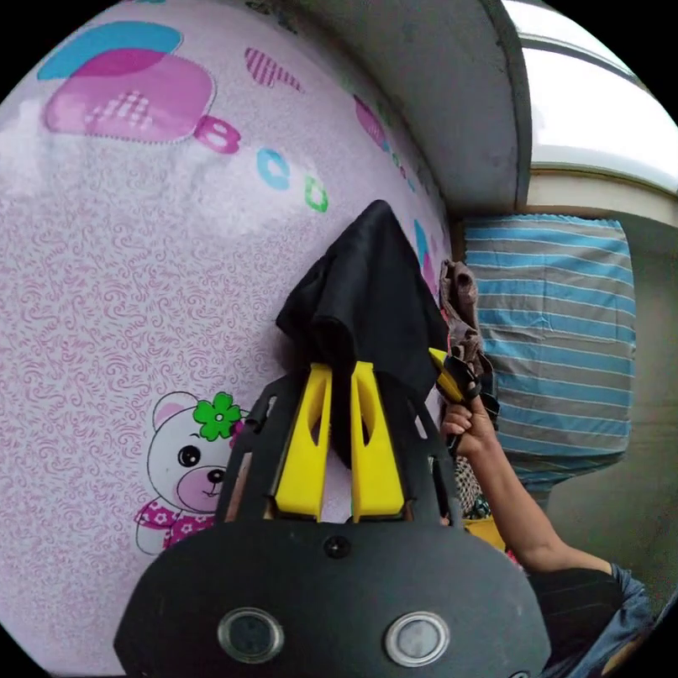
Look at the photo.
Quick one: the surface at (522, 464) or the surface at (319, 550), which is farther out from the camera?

It would be the surface at (522, 464).

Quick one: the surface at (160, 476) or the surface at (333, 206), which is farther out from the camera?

It would be the surface at (333, 206).

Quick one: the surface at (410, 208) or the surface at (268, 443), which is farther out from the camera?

It would be the surface at (410, 208).

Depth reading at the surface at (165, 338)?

0.113 m, roughly.

